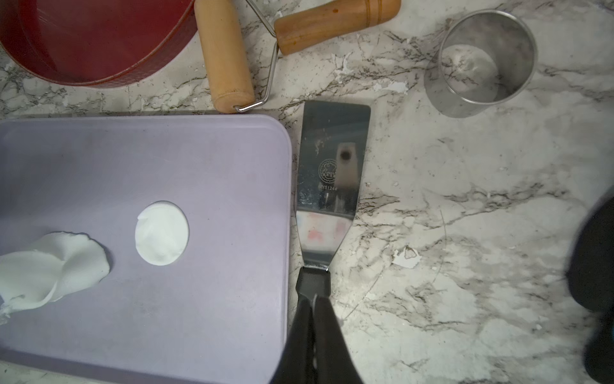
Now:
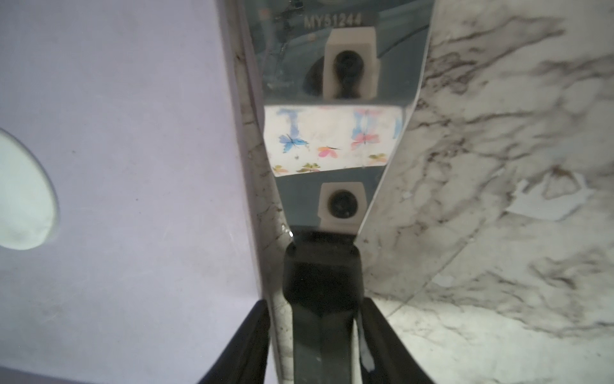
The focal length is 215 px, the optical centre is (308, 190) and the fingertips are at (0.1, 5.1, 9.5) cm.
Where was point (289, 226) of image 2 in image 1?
[303, 263]
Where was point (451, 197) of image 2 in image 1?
[371, 255]
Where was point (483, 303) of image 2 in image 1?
[389, 310]
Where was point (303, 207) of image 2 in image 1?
[310, 252]
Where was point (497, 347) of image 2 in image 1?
[400, 338]
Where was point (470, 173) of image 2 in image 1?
[377, 245]
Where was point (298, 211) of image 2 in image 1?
[309, 254]
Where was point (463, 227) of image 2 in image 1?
[377, 269]
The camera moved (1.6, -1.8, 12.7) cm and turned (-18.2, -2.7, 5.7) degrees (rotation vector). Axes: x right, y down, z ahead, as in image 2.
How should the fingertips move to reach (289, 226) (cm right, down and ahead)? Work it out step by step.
In image 1: (303, 263)
Lens distortion: small, but non-square pixels can throw off triangulation
Estimated depth ≈ 8.3 cm
Right of the camera = (x - centre x) * depth / focal length = (289 - 308) * 8.3 / 215 = -0.7 cm
Down from the camera = (y - centre y) * depth / focal length = (226 - 190) * 8.3 / 215 = 1.4 cm
From the fingertips = (right, down, depth) - fingertips = (-0.7, 1.4, 8.3) - (0.1, 5.1, 9.5) = (-0.8, -3.7, -1.2) cm
Between the fingers? no
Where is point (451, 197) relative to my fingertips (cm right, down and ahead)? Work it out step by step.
In image 1: (371, 255)
Lens distortion: small
Without the rotation = (371, 255) rotated by (18.2, 2.7, -5.7) degrees = (382, 179)
Shift in x = 382 - 451 = -69 px
Pixels from centre = 382 - 308 = 74 px
Depth = (focal length * move right - pixels from centre * move ahead) / shift = (215 * 1.6 - 74 * 12.7) / (-69) = (344 - 939.8) / (-69) = -595.8 / (-69) = 8.6 cm
Right of the camera = (x - centre x) * depth / focal length = (451 - 308) * 8.6 / 215 = 5.7 cm
Down from the camera = (y - centre y) * depth / focal length = (197 - 190) * 8.6 / 215 = 0.3 cm
From the fingertips = (right, down, depth) - fingertips = (5.7, 0.3, 8.6) - (0.1, 5.1, 9.5) = (5.6, -4.8, -0.9) cm
Between the fingers? no
